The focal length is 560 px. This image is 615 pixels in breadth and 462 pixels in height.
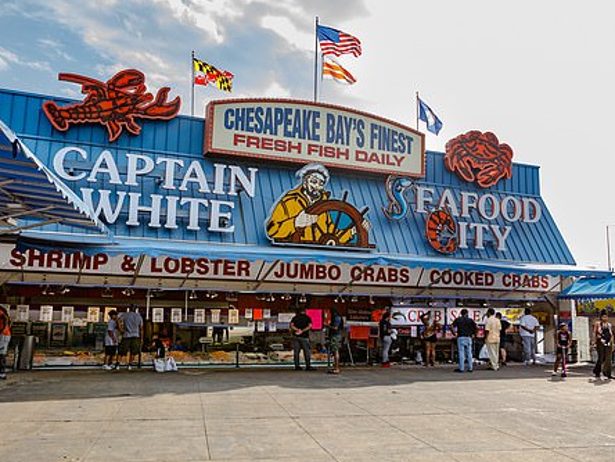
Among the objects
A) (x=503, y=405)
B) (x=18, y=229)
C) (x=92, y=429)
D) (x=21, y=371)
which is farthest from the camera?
(x=21, y=371)

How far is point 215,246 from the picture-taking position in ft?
55.5

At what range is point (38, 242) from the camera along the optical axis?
591 inches

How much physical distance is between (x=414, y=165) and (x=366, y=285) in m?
5.45

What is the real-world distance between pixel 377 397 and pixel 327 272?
7.18 metres

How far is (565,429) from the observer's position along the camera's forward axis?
27.4 feet

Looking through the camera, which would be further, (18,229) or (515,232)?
(515,232)

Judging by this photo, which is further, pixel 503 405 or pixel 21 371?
pixel 21 371

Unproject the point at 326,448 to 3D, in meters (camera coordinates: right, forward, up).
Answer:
(0.23, 6.89, -2.67)

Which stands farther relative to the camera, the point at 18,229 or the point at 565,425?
the point at 18,229

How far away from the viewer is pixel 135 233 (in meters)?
16.8

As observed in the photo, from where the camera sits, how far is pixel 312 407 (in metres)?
9.79

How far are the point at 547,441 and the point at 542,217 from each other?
55.8 ft

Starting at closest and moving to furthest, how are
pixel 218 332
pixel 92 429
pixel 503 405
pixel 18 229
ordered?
pixel 92 429, pixel 503 405, pixel 18 229, pixel 218 332

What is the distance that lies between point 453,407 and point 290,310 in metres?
9.38

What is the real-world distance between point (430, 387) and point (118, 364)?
332 inches

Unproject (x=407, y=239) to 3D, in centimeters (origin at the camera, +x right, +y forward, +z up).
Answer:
(358, 2001, -29)

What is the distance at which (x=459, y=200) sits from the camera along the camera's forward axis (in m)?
21.6

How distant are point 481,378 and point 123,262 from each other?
34.0 feet

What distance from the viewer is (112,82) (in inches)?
724

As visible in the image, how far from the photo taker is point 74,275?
16.2 metres

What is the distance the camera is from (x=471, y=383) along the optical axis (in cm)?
1365

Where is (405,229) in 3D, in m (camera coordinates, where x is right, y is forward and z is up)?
(3.54, 20.34, 0.05)
